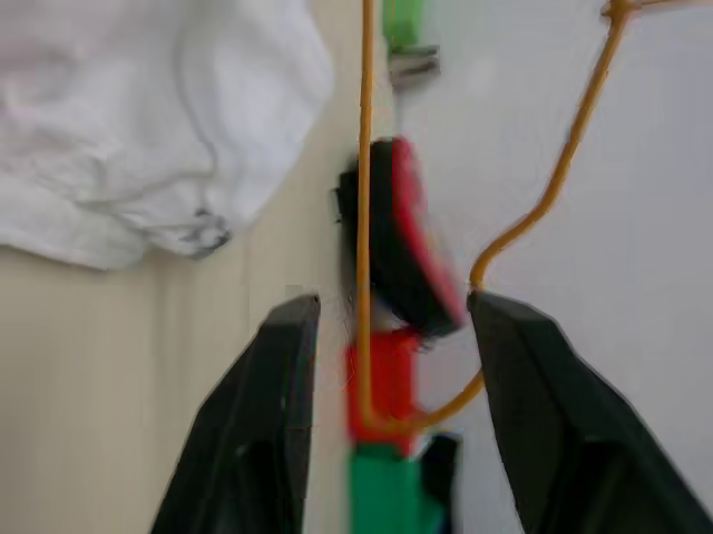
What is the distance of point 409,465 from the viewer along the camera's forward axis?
0.457 meters

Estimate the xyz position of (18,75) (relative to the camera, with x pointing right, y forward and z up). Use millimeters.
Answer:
(-123, 160, 70)

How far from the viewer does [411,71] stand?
0.745 m

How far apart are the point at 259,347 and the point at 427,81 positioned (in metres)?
0.779

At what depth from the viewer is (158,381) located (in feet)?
0.787

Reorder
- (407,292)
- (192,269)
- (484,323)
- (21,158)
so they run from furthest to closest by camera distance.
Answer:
(407,292) → (192,269) → (21,158) → (484,323)

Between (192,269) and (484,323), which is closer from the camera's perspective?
(484,323)

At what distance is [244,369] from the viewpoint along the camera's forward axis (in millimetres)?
70

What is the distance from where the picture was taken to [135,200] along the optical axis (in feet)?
0.658

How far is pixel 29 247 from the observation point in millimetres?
176

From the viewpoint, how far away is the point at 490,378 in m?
0.089

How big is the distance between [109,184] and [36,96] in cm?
4.1

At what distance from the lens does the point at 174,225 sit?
0.214m

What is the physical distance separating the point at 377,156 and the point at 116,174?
0.332 metres

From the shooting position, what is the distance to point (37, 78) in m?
0.165

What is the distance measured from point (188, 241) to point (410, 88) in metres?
0.652

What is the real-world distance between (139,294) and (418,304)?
0.289 m

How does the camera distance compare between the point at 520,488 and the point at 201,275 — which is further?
the point at 201,275

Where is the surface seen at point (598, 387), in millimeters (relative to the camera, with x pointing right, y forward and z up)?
(37, 66, -18)

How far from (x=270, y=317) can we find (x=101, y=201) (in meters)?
0.146

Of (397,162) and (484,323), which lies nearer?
(484,323)

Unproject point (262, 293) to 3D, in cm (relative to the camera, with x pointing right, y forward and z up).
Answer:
(-7.1, 34.4, -2.1)

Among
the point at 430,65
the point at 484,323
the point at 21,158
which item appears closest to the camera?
the point at 484,323
